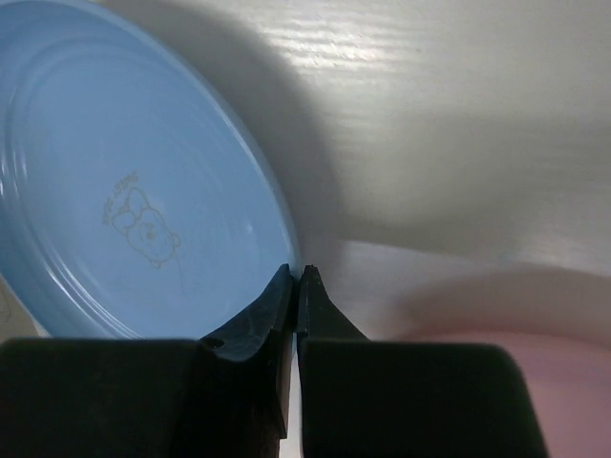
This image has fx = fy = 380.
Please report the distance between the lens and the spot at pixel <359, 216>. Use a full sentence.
The spot at pixel <359, 216> has a depth from the camera of 154 millimeters.

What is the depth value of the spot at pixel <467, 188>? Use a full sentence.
The camera sees the spot at pixel <467, 188> at a depth of 135 millimeters.

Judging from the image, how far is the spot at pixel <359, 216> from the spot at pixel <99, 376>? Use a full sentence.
The Euclidean distance from the spot at pixel <359, 216> to the spot at pixel <99, 376> measures 129 millimeters.

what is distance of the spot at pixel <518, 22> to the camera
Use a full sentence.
The picture puts the spot at pixel <518, 22> at a depth of 109 millimeters.

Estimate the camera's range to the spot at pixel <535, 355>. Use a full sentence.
The scene depth at the spot at pixel <535, 355> is 155 millimeters.

